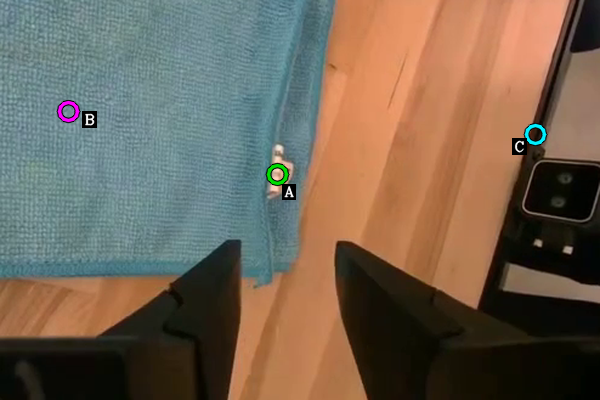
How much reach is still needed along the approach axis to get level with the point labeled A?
around 0.089 metres
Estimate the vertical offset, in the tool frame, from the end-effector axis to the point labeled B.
up by 0.032 metres
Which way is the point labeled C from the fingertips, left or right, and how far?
right by 0.213 metres
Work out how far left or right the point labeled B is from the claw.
left by 0.080 metres
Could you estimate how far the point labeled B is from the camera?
around 0.149 metres
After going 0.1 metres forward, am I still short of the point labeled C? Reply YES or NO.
YES
